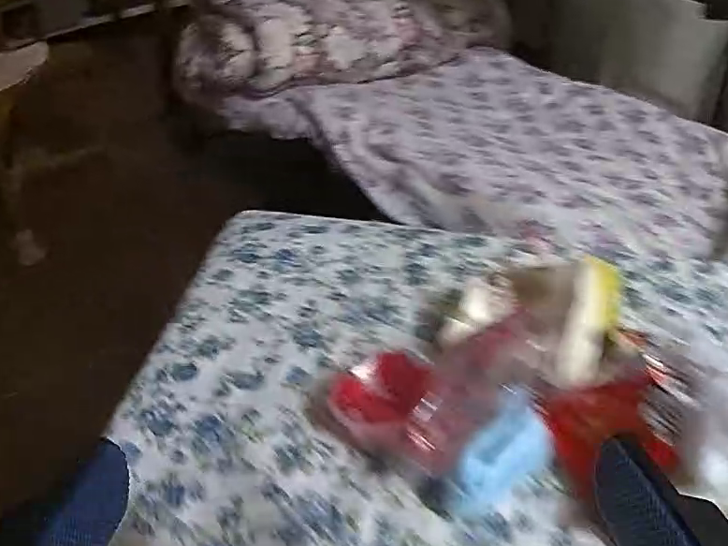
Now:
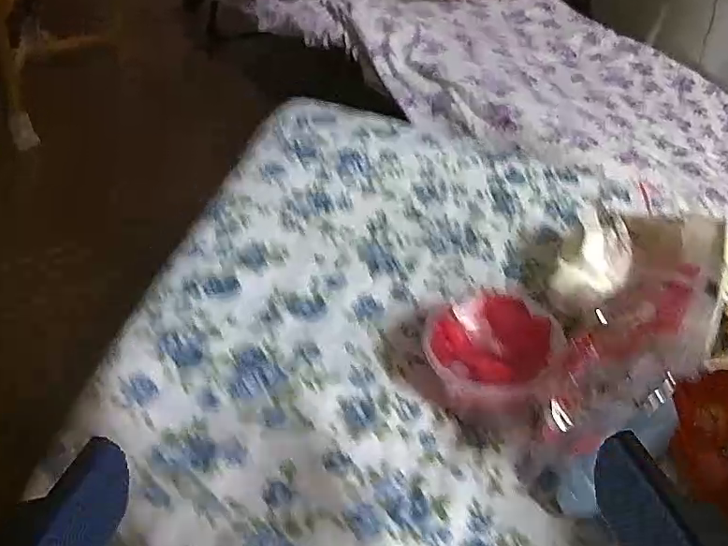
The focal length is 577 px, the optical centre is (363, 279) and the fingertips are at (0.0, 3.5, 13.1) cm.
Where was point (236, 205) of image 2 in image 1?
[194, 308]
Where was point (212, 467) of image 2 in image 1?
[181, 503]
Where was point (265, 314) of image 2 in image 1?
[218, 390]
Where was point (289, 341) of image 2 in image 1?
[236, 407]
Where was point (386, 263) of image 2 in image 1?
[312, 340]
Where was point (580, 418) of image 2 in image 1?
[441, 440]
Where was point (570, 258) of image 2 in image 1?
[455, 314]
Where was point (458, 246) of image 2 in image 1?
[372, 318]
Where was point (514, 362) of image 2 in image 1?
[397, 403]
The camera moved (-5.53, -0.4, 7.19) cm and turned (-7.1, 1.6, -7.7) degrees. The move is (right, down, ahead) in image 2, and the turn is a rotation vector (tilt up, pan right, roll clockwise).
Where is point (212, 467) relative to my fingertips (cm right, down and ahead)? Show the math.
Match in image 1: (181, 503)
Lens distortion: too large to triangulate
Depth ≈ 20.2 cm
Right of the camera ≈ -5.6 cm
Down from the camera ≈ 7.0 cm
Offset = (right, down, depth) − fingertips = (-5.6, 7.0, 20.2) − (0.0, 3.5, 13.1) = (-5.6, 3.5, 7.1) cm
Is that point where the fingertips would close? no
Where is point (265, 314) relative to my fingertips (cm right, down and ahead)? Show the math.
Match in image 1: (218, 390)
Lens distortion: too large to triangulate
Depth ≈ 25.6 cm
Right of the camera = (x − centre x) × depth ÷ focal length = (265 − 363) × 25.6 ÷ 577 = -4.3 cm
Down from the camera = (y − centre y) × depth ÷ focal length = (314 − 279) × 25.6 ÷ 577 = 1.6 cm
Offset = (right, down, depth) − fingertips = (-4.3, 1.6, 25.6) − (0.0, 3.5, 13.1) = (-4.3, -1.9, 12.5) cm
Is that point where the fingertips would close? no
